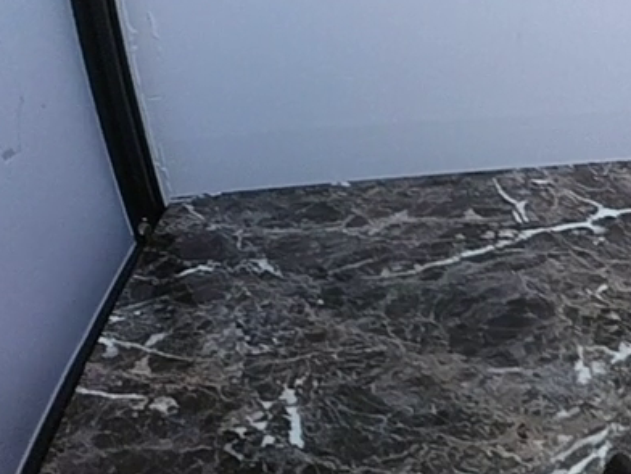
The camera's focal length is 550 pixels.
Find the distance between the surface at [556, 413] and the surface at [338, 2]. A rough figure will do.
35 cm
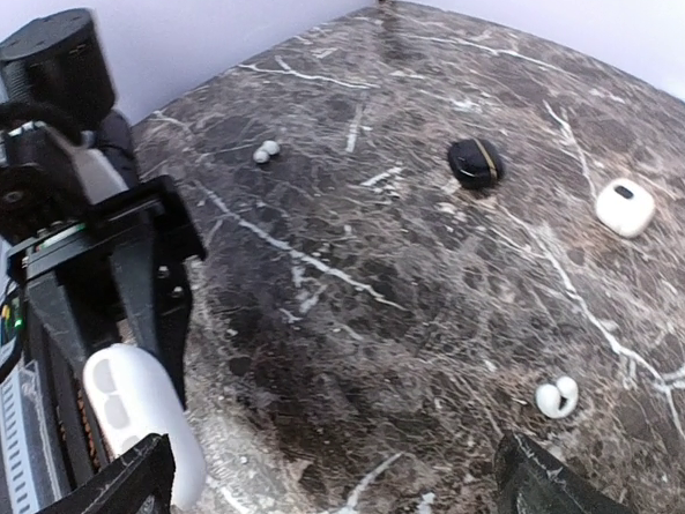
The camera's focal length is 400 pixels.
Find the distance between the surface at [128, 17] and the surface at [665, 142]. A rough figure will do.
75 cm
